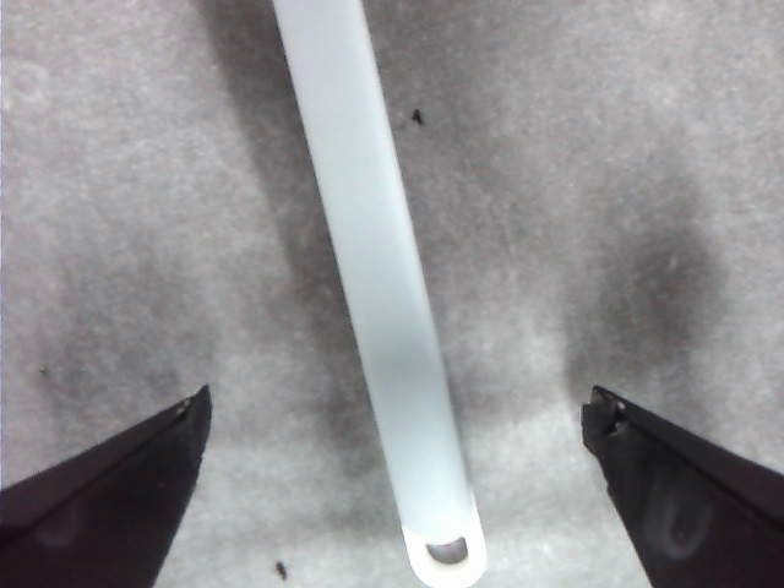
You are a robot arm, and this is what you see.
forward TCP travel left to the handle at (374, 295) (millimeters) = 7
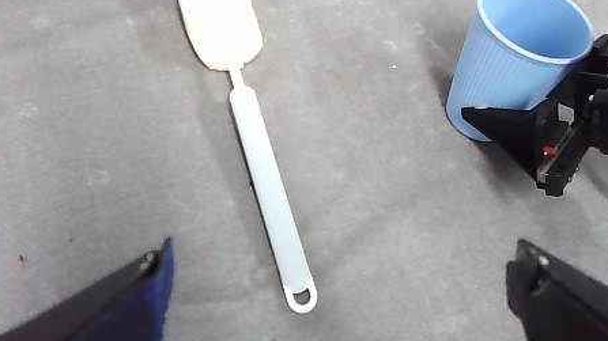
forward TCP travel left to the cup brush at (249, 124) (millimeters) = 294
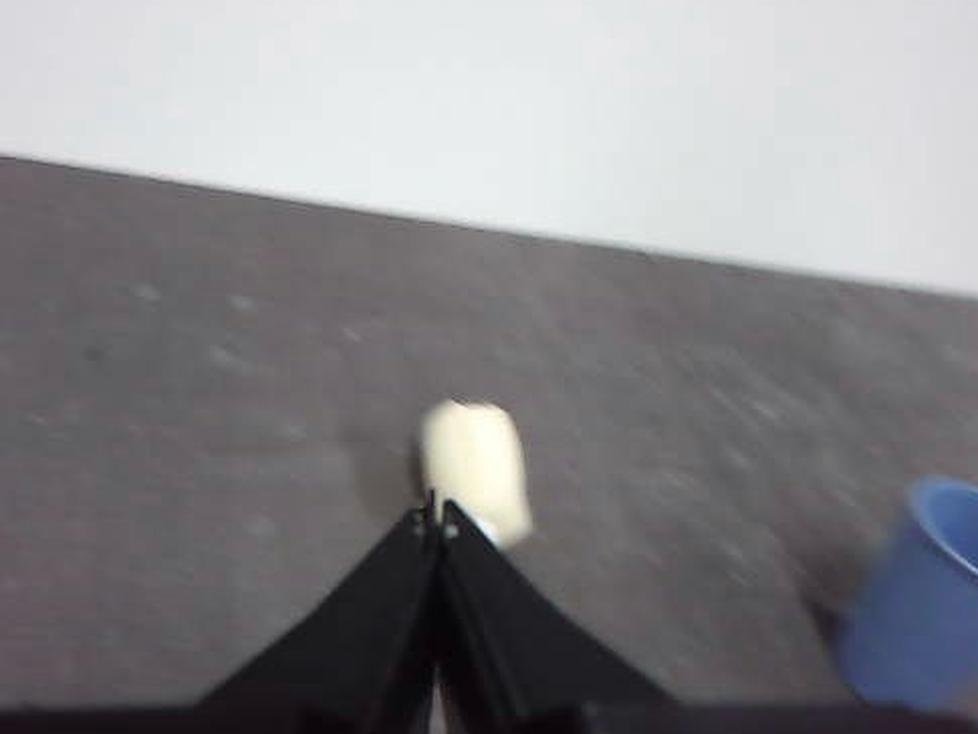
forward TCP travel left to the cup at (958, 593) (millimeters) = 237
